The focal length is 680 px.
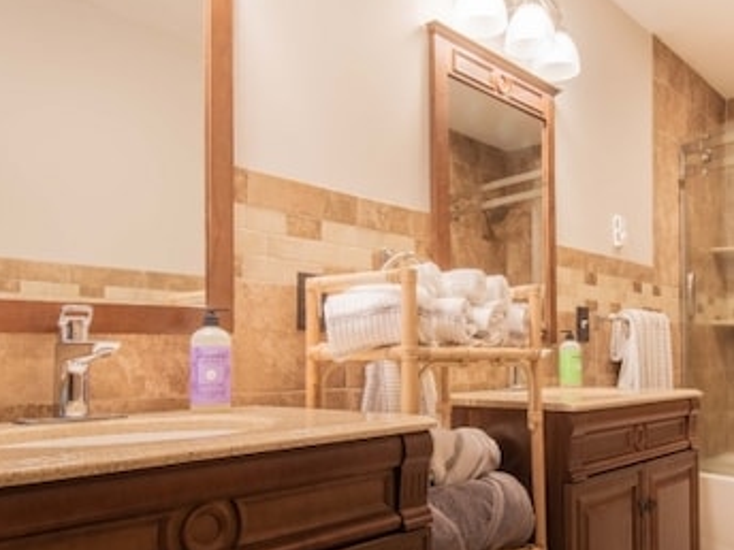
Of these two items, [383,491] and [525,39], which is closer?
[383,491]

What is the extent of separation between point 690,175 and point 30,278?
307 cm

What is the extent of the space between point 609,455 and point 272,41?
124cm

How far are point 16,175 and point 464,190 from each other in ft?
3.97

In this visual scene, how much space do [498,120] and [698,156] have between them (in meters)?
1.67

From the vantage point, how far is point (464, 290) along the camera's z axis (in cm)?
142

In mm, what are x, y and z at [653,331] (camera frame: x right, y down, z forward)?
(1161, 228, 2629)

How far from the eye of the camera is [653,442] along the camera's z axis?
1.72 m

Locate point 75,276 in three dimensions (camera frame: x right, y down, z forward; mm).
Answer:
(-517, 7, 1285)

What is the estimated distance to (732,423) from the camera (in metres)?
3.15

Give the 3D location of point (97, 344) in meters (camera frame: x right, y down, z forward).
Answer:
(-0.46, 0.12, 1.21)

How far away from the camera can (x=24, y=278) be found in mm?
1226

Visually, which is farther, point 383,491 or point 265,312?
point 265,312

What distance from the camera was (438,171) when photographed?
1962 mm

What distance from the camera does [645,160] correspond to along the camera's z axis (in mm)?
3033

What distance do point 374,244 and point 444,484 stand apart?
690mm

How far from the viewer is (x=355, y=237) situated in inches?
68.4

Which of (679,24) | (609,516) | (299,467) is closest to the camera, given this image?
(299,467)

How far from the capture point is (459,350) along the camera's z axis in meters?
1.31

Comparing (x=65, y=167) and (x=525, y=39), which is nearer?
(x=65, y=167)

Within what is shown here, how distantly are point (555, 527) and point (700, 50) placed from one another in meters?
2.89

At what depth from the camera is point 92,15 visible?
138 centimetres

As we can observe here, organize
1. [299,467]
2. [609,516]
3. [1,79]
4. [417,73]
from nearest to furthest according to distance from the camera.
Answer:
[299,467] → [1,79] → [609,516] → [417,73]
